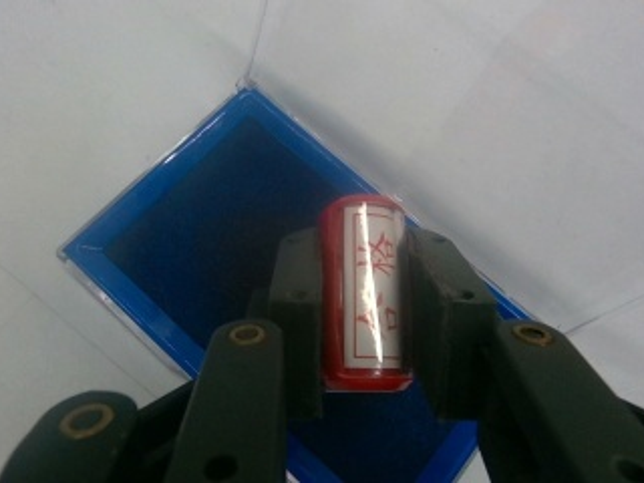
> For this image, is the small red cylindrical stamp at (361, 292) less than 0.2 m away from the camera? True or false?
True.
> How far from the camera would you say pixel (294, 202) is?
About 0.145 m.
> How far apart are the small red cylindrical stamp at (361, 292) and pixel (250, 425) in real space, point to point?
Close to 0.045 m.
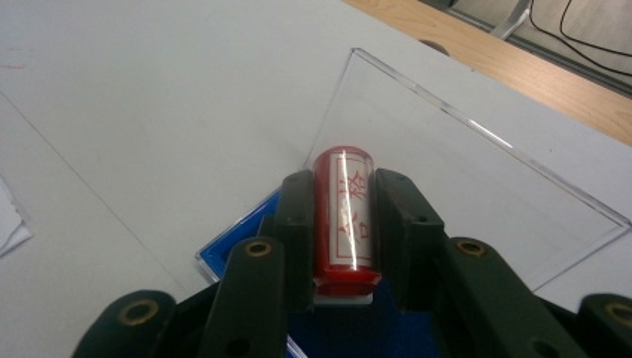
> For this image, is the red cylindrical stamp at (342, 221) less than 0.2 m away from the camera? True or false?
True.
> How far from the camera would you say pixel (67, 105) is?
About 0.251 m.
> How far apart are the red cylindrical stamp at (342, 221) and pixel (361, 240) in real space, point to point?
Close to 0.008 m.
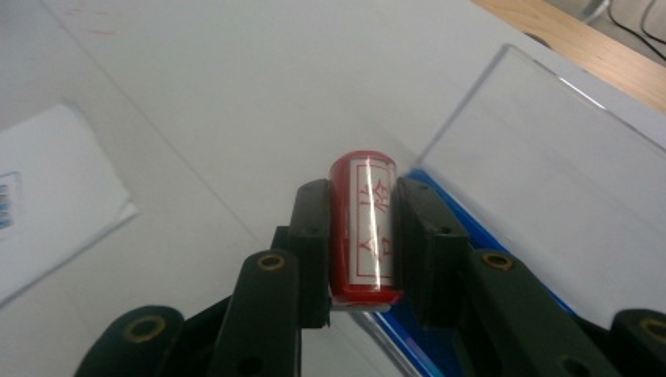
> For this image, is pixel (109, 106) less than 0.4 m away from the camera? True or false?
True.
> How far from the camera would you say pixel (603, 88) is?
About 0.276 m.
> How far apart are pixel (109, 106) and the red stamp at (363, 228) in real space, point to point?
Close to 0.230 m.
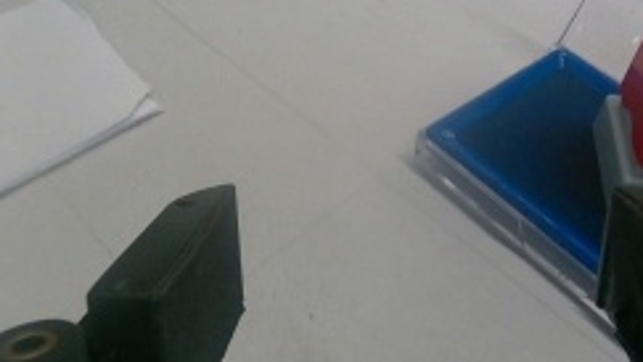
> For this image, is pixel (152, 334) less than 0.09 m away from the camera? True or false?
True.
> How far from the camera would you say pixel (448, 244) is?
About 0.200 m.
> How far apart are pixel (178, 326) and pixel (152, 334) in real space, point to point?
Close to 0.005 m.
